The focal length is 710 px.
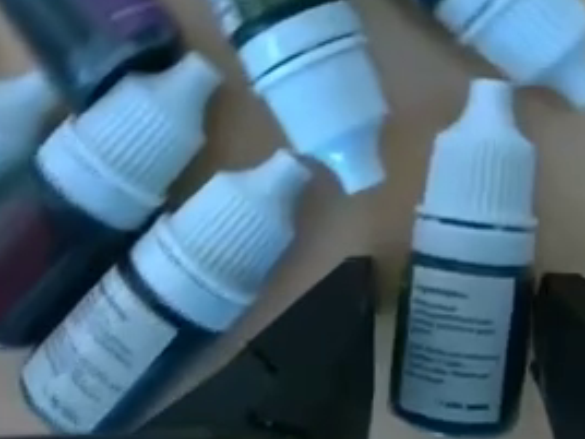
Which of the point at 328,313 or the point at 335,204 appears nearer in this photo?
the point at 328,313

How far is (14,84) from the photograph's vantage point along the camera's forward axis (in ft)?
0.358

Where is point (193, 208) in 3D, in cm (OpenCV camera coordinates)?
(-1.3, -0.2, 10.2)

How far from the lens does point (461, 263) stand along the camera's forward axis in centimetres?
9.2

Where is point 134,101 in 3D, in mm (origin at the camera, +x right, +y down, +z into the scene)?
(-21, -16, 100)

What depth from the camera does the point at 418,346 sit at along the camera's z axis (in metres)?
0.095

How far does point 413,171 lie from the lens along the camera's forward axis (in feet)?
0.363

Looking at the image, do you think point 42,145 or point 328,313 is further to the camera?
point 42,145

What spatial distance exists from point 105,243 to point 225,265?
0.018 metres

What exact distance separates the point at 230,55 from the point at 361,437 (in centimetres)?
6.2

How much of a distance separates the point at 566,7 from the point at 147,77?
0.059m

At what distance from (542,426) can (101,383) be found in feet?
0.221

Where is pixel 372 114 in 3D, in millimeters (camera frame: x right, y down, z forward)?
(11, -15, 97)

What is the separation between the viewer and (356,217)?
0.113m

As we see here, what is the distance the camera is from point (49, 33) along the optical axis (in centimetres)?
10.2

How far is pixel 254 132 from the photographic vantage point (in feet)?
0.375

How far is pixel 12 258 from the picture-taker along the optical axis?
0.105 meters

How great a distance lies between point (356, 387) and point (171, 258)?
34 millimetres

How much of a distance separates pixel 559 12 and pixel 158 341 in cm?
7.1

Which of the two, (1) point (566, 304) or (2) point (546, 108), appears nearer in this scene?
(1) point (566, 304)

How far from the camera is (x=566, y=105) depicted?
0.107 m
